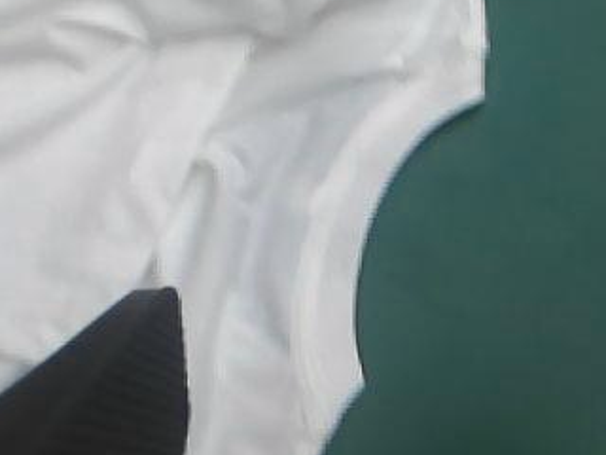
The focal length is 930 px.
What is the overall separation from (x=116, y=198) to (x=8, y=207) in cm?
4.9

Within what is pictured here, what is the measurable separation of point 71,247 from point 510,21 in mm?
224

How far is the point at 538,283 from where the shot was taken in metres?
0.396

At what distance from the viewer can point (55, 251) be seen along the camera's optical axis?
1.426 ft

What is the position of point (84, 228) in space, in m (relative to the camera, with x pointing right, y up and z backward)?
(-0.096, 0.001, -0.435)

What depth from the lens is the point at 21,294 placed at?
1.419 feet

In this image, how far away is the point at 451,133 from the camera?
0.417 m

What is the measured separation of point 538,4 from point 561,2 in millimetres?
11

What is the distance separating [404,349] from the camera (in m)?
0.400

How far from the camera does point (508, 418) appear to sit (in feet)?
1.270

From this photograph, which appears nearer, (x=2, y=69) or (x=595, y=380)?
(x=595, y=380)

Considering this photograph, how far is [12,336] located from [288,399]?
0.123 metres

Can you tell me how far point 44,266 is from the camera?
43.4cm

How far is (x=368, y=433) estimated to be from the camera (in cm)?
39.5

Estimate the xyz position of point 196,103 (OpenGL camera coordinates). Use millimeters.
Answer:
(-50, 58, -440)

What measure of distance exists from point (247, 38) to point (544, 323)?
0.623 ft

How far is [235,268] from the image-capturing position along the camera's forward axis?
1.373 ft

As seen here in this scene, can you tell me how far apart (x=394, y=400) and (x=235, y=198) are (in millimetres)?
112

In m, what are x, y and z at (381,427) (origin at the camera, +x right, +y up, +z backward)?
(0.033, -0.081, -0.395)
